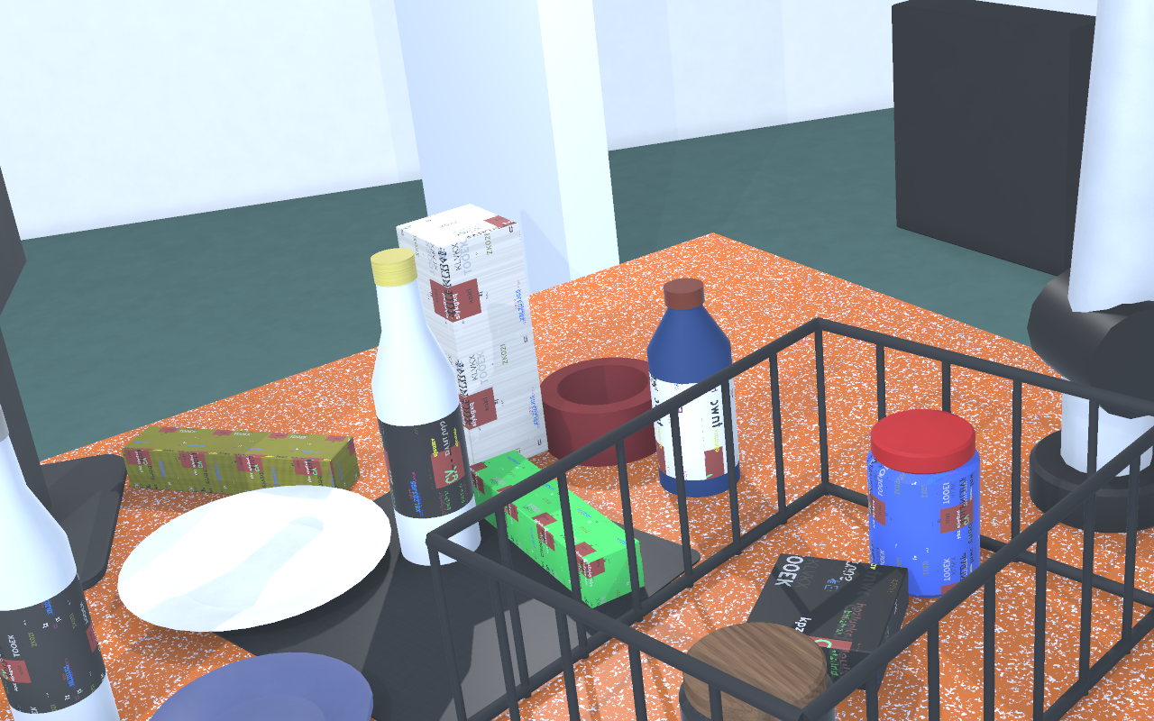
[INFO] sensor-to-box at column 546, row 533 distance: 105 cm
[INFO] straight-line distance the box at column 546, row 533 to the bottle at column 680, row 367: 16 cm
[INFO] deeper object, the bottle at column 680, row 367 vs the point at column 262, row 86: The point at column 262, row 86
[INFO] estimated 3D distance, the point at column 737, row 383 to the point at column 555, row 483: 27 cm
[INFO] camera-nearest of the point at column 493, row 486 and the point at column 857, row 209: The point at column 493, row 486
